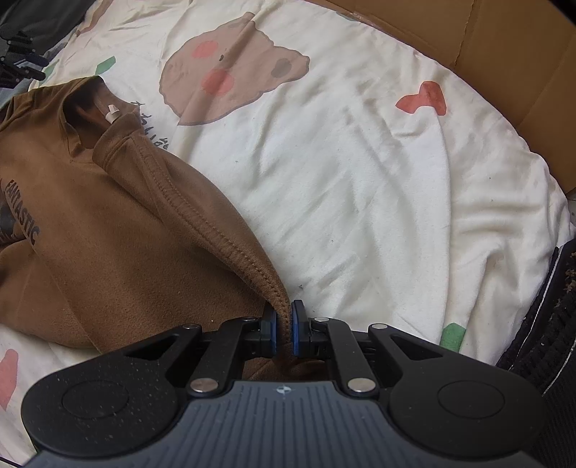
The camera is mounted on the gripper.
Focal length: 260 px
Question: Depth of the brown sweatshirt located at (119,230) from the viewer?
(a) 0.148 m
(b) 0.046 m
(c) 0.266 m
(d) 0.083 m
Answer: (a) 0.148 m

Question: Tell me the distance from the viewpoint to pixel (68,252).
(a) 0.135 m
(b) 0.087 m
(c) 0.210 m
(d) 0.056 m
Answer: (a) 0.135 m

Question: Of the two, pixel (273,293) and pixel (241,302), which one is farther back?
(a) pixel (241,302)
(b) pixel (273,293)
Answer: (a) pixel (241,302)

